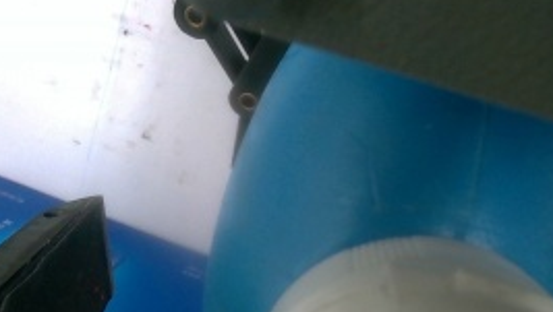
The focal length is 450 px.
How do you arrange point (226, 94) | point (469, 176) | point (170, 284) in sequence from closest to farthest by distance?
point (469, 176) → point (170, 284) → point (226, 94)

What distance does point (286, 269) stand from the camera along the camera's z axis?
0.072m

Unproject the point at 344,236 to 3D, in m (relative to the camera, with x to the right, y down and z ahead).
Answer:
(0.010, 0.012, 0.068)

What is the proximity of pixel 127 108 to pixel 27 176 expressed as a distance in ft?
0.354

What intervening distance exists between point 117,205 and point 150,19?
0.147m

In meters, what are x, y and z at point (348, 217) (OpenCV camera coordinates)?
(0.011, 0.009, 0.068)

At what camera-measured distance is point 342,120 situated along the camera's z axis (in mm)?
72

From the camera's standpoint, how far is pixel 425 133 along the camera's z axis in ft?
0.225

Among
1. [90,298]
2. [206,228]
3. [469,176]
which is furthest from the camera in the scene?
[206,228]

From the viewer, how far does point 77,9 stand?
1.080ft

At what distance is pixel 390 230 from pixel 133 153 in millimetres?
309

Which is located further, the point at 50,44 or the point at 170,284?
the point at 50,44

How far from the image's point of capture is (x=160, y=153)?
0.345m

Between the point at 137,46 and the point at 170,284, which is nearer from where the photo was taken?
the point at 170,284

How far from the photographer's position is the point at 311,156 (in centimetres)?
7.3

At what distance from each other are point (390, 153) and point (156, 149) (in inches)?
11.68

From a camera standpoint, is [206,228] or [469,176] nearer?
[469,176]

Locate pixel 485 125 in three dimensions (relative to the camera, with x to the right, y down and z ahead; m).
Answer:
(0.031, -0.004, 0.068)

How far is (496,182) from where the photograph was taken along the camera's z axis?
67mm

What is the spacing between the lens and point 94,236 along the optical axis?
9.0 centimetres

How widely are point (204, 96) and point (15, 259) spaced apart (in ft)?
0.881

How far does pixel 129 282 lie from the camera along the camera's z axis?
288 mm
